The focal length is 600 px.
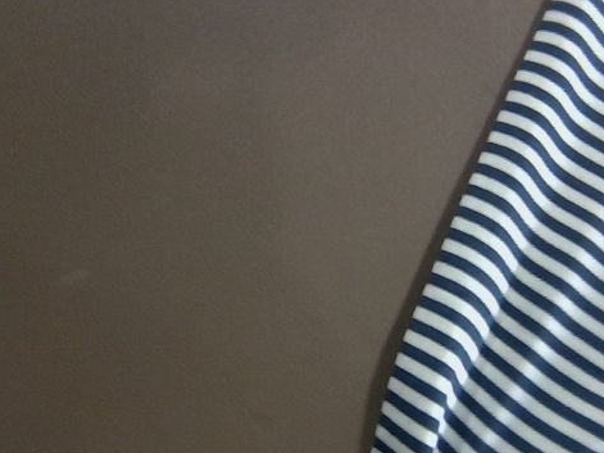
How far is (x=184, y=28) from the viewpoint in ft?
0.581

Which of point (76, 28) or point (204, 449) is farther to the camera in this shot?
point (76, 28)

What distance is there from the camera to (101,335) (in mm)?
166

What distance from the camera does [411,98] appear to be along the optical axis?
168 mm

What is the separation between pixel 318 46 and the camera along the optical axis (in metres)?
0.173

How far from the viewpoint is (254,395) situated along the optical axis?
160 mm

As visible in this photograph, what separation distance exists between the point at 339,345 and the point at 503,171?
65 millimetres

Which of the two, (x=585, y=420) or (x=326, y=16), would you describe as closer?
(x=585, y=420)

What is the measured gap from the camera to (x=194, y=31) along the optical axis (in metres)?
0.177

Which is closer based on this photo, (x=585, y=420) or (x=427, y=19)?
(x=585, y=420)

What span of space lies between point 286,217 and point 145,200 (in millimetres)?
40

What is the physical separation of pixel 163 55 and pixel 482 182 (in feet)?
0.320

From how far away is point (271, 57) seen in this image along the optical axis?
173 millimetres

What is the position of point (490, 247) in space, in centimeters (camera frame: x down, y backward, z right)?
(0.6, -15.8, 5.1)

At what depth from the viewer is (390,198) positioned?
165mm

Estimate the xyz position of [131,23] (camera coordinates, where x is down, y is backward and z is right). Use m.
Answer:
(-0.058, -0.179, -0.049)

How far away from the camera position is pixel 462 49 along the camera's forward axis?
0.169 m

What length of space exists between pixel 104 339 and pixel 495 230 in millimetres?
111

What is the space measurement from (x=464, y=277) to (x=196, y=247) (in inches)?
2.90

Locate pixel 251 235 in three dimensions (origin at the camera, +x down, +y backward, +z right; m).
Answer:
(0.003, -0.166, -0.014)

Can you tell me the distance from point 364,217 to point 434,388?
0.162 ft
